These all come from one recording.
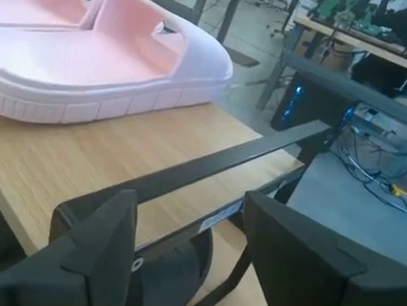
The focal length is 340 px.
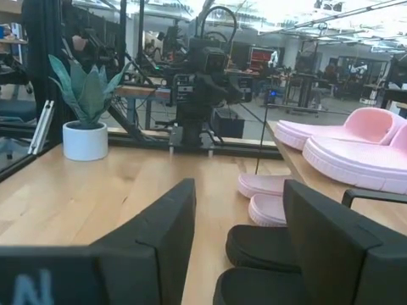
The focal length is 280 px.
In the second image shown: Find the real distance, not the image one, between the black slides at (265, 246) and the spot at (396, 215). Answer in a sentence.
The vector from the black slides at (265, 246) to the spot at (396, 215) has a length of 0.18 m.
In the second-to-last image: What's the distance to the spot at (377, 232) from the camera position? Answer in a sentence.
The depth at the spot at (377, 232) is 2.40 m.
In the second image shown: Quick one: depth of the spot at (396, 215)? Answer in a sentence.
Looking through the camera, the spot at (396, 215) is about 0.22 m away.
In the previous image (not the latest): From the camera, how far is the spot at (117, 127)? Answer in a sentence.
The range from the camera to the spot at (117, 127) is 0.21 m.
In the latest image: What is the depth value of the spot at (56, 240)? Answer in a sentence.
Measured from the camera, the spot at (56, 240) is 0.39 m away.
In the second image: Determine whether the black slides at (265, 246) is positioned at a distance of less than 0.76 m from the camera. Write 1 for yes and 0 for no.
1
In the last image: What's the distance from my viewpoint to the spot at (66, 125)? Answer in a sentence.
In camera coordinates, the spot at (66, 125) has a depth of 0.67 m.
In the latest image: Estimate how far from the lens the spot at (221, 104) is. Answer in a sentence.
From the look of it, the spot at (221, 104) is 0.63 m from the camera.
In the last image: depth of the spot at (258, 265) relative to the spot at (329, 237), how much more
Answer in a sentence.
The difference in camera distance, the spot at (258, 265) minus the spot at (329, 237), is 0.27 m.
